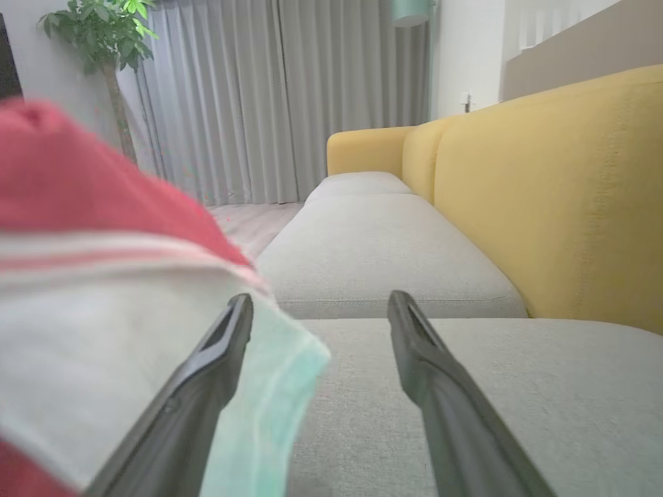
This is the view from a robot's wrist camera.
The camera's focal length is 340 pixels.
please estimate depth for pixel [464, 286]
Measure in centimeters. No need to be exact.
The camera depth at pixel [464, 286] is 61 centimetres.
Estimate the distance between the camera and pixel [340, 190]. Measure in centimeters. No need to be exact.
Pixel [340, 190] has a depth from the camera of 183 centimetres.
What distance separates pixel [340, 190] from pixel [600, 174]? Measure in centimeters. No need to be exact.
The actual distance between pixel [340, 190] and pixel [600, 174] is close to 140 centimetres.
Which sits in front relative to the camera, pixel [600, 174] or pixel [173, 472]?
Measured from the camera, the closer of pixel [600, 174] and pixel [173, 472] is pixel [173, 472].
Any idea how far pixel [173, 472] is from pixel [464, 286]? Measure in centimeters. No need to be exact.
Pixel [173, 472] and pixel [464, 286] are 61 centimetres apart.
